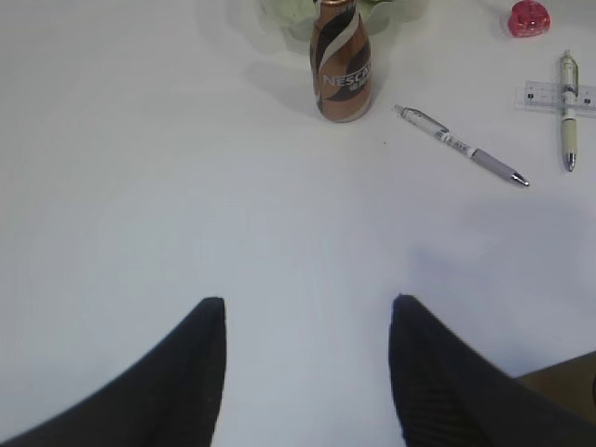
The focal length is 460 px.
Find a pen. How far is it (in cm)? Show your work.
Pixel: (423, 121)
Endpoints: (396, 105), (528, 186)
Size in the image = √((528 − 396)² + (186 − 105)²) = 155 px
Real size ≈ 14.8 cm
Depth = focal length × real size ÷ size in the image = 460 × 14.8 ÷ 155 = 43.9 cm
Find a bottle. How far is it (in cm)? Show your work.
Pixel: (340, 46)
Endpoints: (310, 61), (370, 59)
Size in the image = √((370 − 310)² + (61 − 59)²) = 60 px
Real size ≈ 5.4 cm
Depth = focal length × real size ÷ size in the image = 460 × 5.4 ÷ 60 = 41.4 cm
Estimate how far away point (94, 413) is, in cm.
6.9
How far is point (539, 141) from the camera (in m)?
0.428
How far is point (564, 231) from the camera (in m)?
0.384
